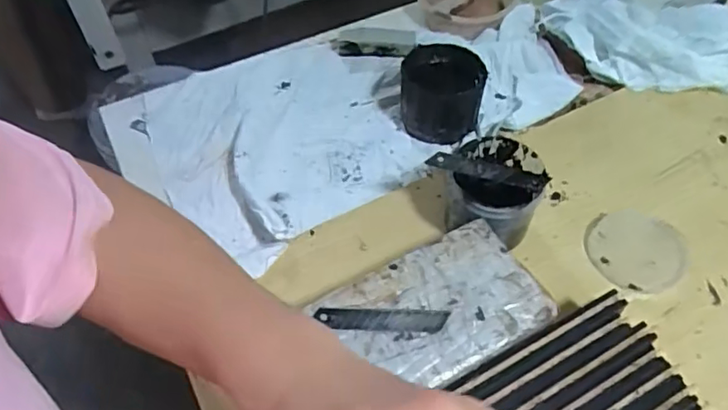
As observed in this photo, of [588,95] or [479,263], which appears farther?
[588,95]

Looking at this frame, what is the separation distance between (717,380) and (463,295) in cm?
21.8

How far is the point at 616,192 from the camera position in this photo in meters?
0.570

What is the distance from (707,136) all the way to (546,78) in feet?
0.585

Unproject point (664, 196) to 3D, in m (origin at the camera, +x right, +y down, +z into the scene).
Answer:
(0.291, -0.008, 0.567)

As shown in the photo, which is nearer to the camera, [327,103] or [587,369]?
[587,369]

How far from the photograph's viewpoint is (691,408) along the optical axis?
0.397 meters

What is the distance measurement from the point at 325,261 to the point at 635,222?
28.9cm

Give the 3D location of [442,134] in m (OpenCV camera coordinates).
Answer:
(0.082, -0.075, 0.615)

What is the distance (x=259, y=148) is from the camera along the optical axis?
625 millimetres

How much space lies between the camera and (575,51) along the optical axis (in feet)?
2.218

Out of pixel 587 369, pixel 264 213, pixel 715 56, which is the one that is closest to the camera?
pixel 587 369

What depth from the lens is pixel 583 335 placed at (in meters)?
0.426

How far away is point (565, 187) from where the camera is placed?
0.581 meters

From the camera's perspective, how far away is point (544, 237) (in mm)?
540

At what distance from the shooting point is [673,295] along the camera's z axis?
0.501 metres

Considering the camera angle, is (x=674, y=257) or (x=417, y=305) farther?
(x=674, y=257)

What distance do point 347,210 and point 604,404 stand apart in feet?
0.953

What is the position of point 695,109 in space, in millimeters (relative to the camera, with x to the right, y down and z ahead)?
(365, -105, 644)

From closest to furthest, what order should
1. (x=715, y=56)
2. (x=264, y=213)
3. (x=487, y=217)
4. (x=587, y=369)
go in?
(x=587, y=369) < (x=487, y=217) < (x=264, y=213) < (x=715, y=56)

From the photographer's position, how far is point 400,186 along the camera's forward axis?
598 mm

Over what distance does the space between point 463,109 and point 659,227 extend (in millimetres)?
213

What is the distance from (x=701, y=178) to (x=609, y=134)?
0.319 ft
